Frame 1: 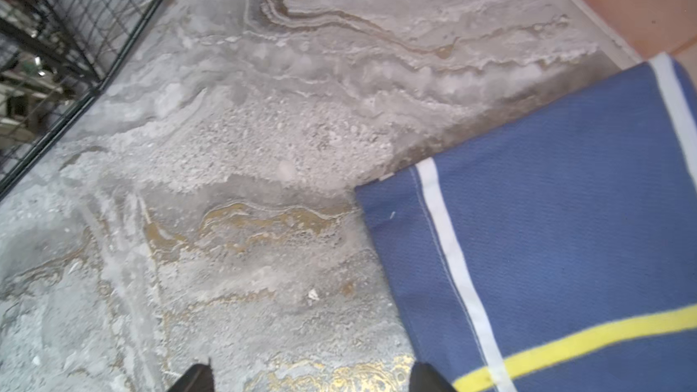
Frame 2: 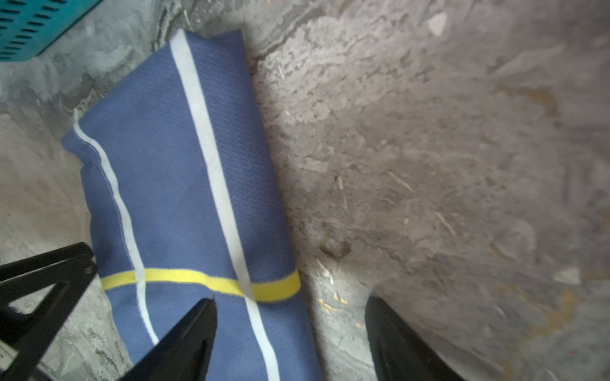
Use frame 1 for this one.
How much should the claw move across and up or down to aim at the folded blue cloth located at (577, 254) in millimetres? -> Right by 127 millimetres; up by 13 millimetres
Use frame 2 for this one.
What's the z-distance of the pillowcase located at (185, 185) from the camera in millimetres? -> About 105 millimetres
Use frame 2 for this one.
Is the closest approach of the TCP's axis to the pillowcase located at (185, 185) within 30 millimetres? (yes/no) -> No
